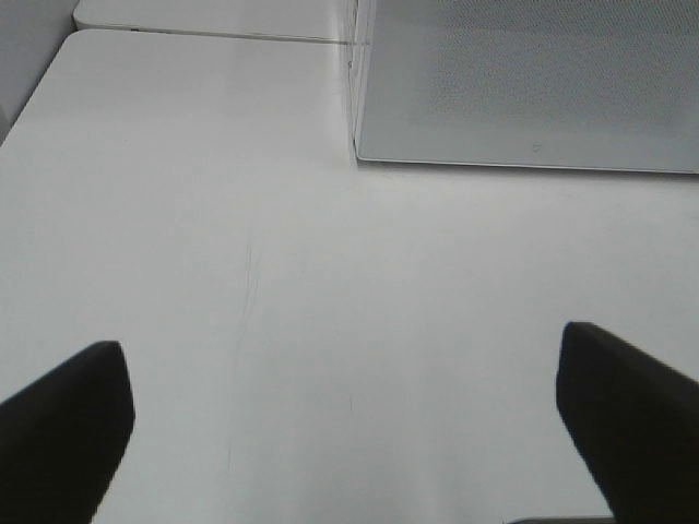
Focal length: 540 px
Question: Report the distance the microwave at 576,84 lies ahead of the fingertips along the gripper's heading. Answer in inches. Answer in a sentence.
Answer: The microwave at 576,84 lies ahead of the gripper tips, along the gripper axis, by 16 in.

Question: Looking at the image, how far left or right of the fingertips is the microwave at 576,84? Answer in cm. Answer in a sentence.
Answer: Measured left/right from the fingertips, the microwave at 576,84 sits 21 cm to the right.

